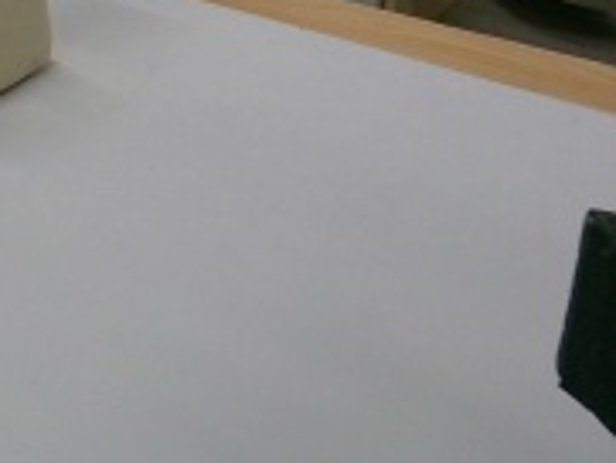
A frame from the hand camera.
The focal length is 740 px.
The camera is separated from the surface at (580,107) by 0.424 m.
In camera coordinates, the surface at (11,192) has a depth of 0.340 m.
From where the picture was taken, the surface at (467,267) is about 0.323 m away.
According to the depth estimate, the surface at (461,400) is 0.271 m from the camera.
